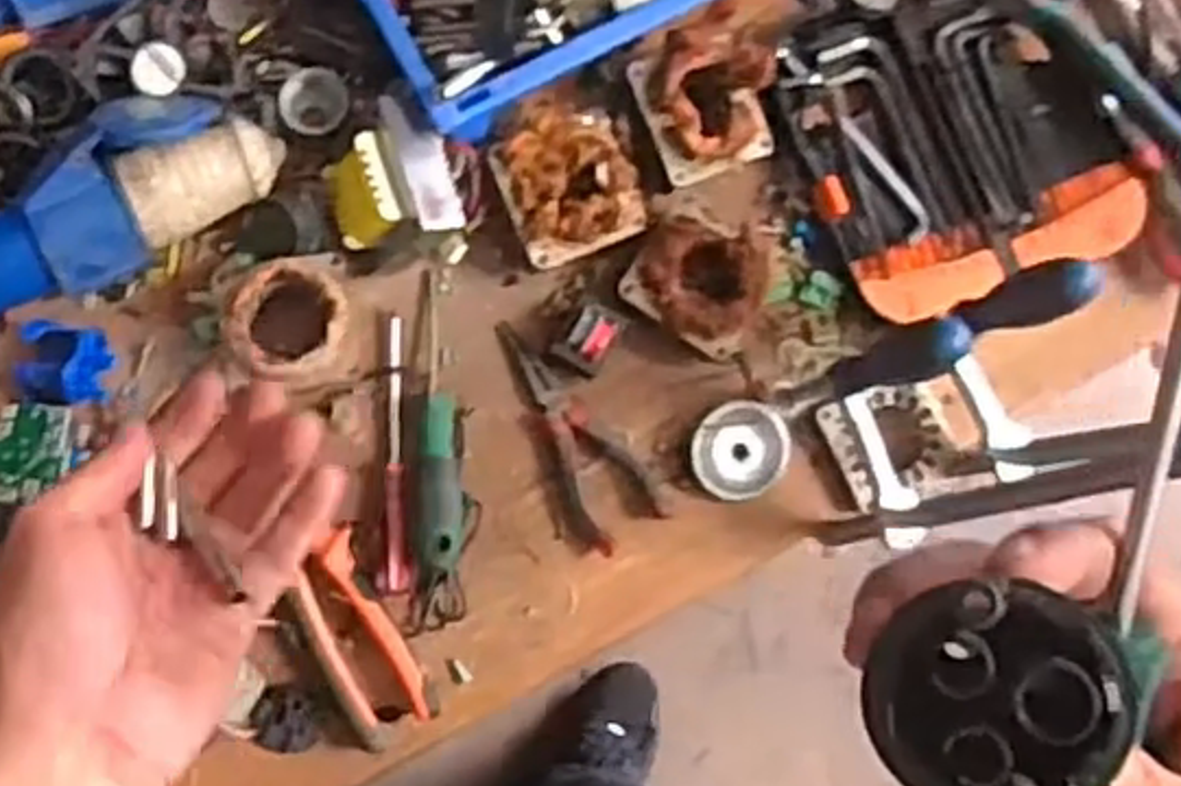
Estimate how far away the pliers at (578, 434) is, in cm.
80.7
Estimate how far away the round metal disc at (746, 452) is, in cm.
81.0
